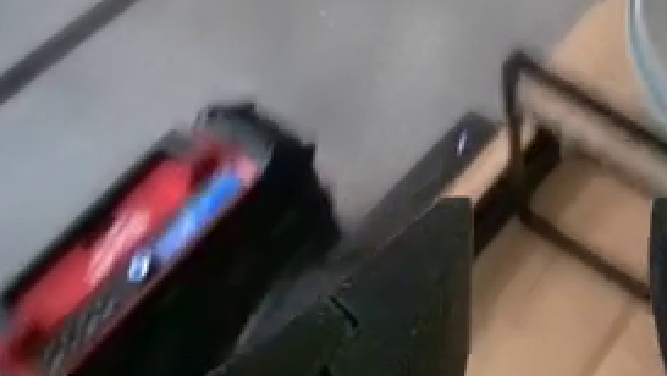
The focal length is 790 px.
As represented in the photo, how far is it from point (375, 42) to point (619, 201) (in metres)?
1.30

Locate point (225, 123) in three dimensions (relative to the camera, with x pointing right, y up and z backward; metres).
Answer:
(-0.146, 0.095, -1.178)

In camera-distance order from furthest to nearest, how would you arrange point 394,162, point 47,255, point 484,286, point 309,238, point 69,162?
point 69,162 > point 394,162 > point 309,238 > point 47,255 > point 484,286

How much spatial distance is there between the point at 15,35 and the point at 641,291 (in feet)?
5.99

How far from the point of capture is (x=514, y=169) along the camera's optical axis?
1.500ft

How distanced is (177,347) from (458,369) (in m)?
1.13

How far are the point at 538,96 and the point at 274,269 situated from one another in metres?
0.95

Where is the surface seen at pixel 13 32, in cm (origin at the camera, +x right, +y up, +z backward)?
(-72.9, 36.9, -199.5)

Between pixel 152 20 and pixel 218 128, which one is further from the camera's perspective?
pixel 152 20

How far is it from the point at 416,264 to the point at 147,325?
3.504ft

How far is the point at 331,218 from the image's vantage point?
132.0 cm

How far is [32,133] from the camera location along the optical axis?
1828 mm

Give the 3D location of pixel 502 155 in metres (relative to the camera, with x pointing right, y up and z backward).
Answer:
(0.110, 0.021, -0.509)

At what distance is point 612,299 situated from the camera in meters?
0.46

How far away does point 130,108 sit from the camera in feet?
5.91

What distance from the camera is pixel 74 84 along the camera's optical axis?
6.144 feet

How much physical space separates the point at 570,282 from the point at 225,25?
151.1 cm

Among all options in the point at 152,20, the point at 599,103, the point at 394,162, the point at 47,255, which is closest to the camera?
the point at 599,103

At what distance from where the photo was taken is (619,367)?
445 millimetres

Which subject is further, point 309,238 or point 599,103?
point 309,238

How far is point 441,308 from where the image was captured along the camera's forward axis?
74 mm

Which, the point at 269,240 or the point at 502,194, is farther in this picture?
the point at 269,240

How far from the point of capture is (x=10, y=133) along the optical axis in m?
1.84
